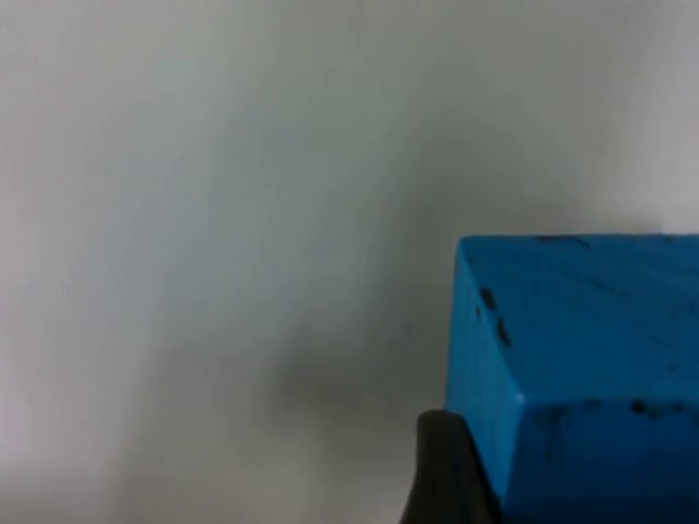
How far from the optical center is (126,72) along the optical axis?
0.16 m

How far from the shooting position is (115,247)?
15.6cm

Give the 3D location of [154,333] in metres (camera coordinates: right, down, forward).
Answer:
(-0.045, 0.012, 0.154)

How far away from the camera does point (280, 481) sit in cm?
14.9

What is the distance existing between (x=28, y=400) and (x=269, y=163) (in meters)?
0.08

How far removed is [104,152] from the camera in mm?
159

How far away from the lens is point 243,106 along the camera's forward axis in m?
0.16

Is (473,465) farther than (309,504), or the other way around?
(309,504)

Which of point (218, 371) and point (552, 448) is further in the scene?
point (218, 371)

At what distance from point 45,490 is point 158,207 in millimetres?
68

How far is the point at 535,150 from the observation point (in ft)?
0.52

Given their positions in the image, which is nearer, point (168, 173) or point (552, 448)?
point (552, 448)

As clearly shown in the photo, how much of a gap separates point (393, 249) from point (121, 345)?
6.6cm

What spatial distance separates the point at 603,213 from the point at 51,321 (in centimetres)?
13.0

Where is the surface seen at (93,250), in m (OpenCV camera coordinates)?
(-0.059, -0.007, 0.156)

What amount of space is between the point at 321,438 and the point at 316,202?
0.06 m

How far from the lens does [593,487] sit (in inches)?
3.27

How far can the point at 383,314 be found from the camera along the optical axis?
0.15m

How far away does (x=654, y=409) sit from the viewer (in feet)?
0.26

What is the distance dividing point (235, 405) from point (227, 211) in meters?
0.04

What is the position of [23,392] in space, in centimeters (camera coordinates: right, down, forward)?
(-7.3, 2.5, 15.2)
